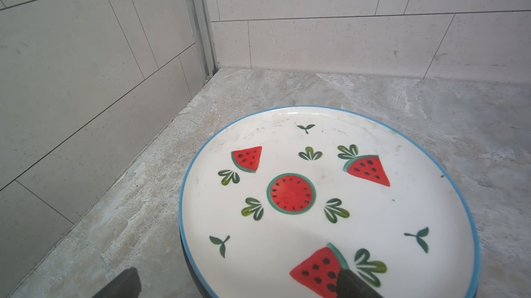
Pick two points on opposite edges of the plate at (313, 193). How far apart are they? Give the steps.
Real size ≈ 19.5 cm
Opposite edges: (179, 220), (473, 220)
Size in pixels = 473 - 179 = 294 px
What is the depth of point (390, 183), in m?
0.17
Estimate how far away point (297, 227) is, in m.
0.15
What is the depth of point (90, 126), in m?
0.28
